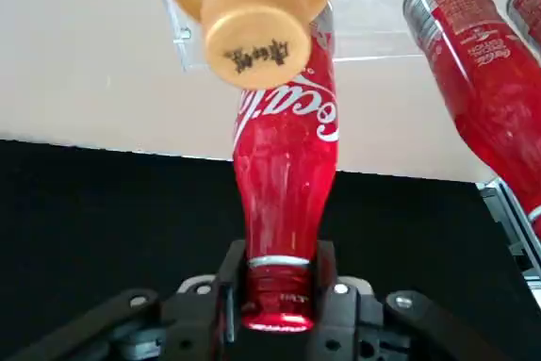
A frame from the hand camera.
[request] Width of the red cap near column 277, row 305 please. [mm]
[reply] ~21 millimeters
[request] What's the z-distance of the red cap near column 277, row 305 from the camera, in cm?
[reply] ~11.8 centimeters
